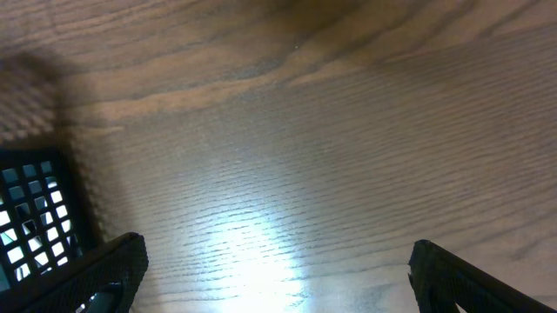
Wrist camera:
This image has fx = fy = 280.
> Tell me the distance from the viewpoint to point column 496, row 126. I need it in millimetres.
213 millimetres
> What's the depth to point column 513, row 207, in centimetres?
22 centimetres
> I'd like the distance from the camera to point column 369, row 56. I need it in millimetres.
211 millimetres
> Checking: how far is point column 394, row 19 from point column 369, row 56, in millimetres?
31 millimetres
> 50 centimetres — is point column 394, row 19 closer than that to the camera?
yes
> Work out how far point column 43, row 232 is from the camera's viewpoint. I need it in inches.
8 inches
